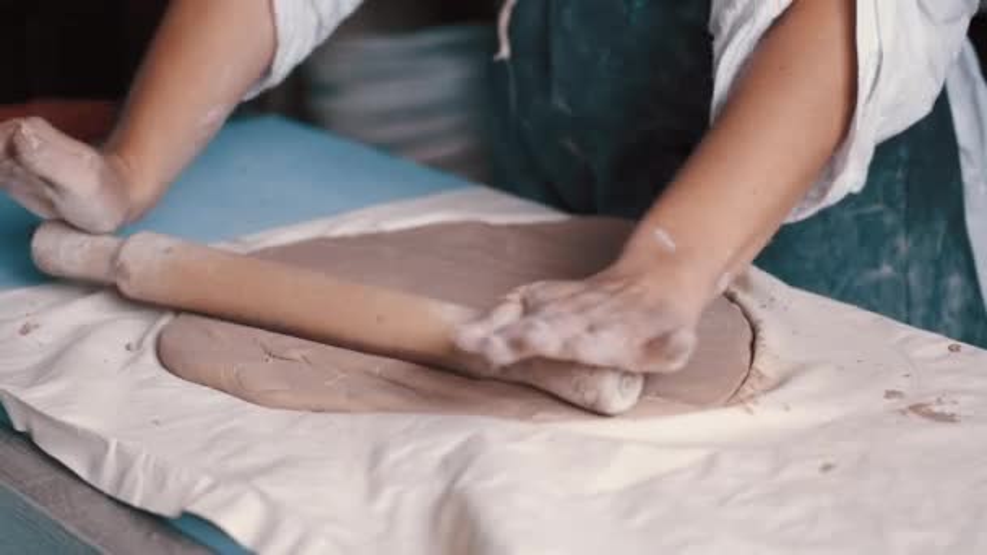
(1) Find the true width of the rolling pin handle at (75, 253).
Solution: 3cm
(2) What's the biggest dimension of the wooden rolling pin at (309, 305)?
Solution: 42cm
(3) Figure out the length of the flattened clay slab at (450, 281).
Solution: 39cm
